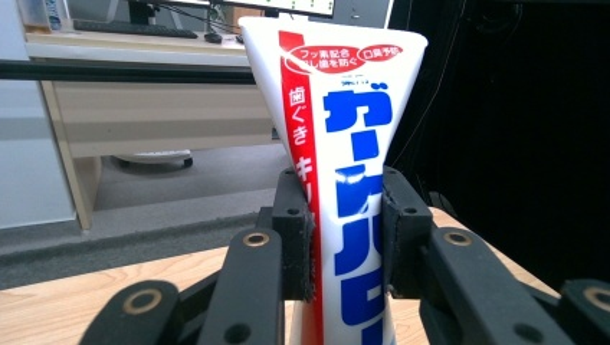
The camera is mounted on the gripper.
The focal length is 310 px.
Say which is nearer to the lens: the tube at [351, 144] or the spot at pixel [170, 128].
the tube at [351, 144]

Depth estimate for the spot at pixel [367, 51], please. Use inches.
3.6 inches

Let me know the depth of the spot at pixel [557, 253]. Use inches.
41.2 inches

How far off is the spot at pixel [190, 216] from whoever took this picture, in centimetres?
144.1 centimetres

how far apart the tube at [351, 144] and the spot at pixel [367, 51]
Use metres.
0.029 metres

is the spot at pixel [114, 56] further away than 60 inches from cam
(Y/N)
N

